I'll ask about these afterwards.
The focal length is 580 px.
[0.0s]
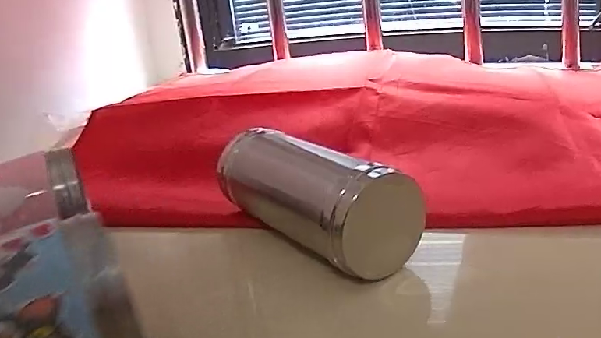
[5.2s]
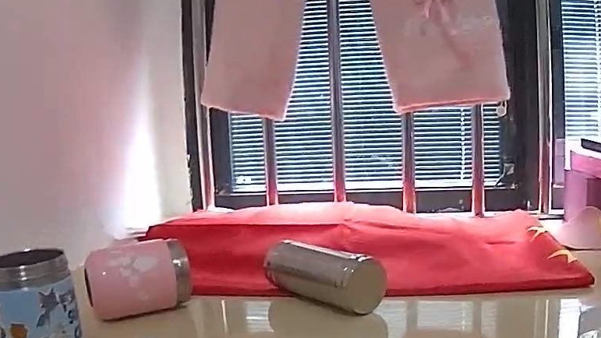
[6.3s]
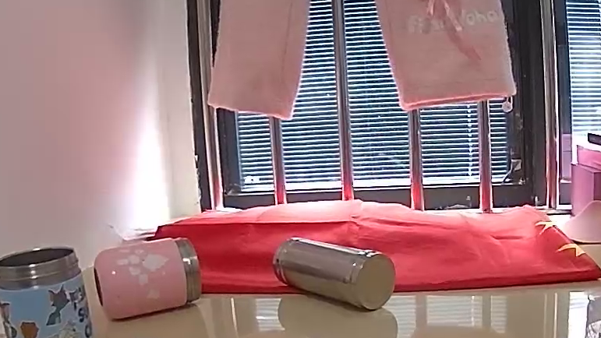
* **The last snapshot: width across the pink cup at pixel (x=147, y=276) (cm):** 8.5
